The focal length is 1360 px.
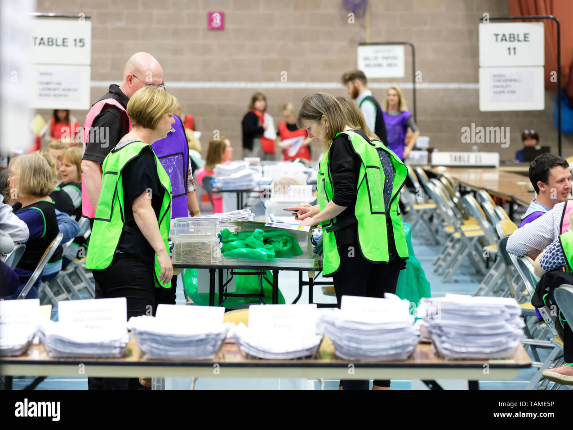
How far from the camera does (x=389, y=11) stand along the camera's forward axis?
79.7 feet

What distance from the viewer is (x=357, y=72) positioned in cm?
1279

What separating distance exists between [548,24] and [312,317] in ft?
67.9

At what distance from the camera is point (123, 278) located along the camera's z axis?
4.87m

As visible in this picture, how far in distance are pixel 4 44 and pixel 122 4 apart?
22.9m

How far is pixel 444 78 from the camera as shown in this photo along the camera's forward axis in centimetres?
2457

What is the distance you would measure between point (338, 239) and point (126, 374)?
2.11 metres

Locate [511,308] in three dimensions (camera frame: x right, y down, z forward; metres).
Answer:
(0.59, 0.25, 3.58)

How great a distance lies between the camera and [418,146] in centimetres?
2169

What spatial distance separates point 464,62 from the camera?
24458 millimetres

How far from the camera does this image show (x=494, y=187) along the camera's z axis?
39.7 feet

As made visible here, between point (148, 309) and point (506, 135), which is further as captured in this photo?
point (506, 135)

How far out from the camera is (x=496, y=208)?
903 cm

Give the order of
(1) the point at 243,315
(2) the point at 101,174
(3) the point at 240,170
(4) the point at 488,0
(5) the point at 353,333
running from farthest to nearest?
(4) the point at 488,0 > (3) the point at 240,170 > (2) the point at 101,174 > (1) the point at 243,315 > (5) the point at 353,333

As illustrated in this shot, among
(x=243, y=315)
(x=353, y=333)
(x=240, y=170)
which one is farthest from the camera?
(x=240, y=170)

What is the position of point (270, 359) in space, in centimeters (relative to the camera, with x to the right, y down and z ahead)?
(-4, 39, 364)

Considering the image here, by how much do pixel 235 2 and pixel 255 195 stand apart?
10684 mm

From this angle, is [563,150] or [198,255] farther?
[563,150]

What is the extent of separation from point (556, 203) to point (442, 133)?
18.0 m

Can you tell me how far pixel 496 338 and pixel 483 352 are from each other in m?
0.06

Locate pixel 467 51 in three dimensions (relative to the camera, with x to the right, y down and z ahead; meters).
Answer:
(3.25, -2.93, 24.40)

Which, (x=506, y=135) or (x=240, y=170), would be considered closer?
(x=240, y=170)

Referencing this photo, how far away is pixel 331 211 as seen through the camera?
5.49 meters
